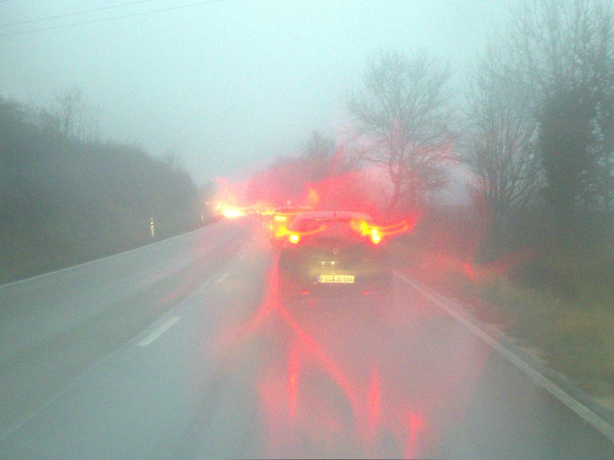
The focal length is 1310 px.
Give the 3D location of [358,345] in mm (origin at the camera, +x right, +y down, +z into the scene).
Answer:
(696, 1551, 17736)

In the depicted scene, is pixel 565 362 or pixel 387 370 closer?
pixel 565 362

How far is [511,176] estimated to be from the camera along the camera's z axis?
4836 centimetres

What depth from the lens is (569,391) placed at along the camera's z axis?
11.2 m

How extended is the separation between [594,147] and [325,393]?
56.9ft

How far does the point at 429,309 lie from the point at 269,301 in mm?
2185

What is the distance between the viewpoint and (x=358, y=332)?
57.8 feet

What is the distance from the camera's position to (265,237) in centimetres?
4624

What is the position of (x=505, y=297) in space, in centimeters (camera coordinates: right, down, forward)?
(312, 105, 2058)

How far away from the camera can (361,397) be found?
1765cm

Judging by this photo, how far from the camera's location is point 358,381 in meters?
17.7

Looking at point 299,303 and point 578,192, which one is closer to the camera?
point 299,303

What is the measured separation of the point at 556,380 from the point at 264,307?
681 centimetres

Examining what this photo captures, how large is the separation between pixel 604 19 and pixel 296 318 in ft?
74.3

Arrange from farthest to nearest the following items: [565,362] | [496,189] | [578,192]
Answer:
[496,189] > [578,192] > [565,362]

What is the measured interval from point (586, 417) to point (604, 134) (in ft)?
80.1

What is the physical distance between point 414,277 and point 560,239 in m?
20.9

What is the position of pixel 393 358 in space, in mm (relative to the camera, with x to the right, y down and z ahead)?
(1157, 1698, 17455)

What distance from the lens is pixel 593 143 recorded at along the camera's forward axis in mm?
32971

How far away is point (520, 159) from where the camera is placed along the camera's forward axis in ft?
159

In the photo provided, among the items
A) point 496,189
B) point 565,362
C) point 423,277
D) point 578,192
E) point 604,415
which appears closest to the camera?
point 604,415

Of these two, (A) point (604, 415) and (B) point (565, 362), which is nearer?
(A) point (604, 415)

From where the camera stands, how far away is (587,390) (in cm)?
1119
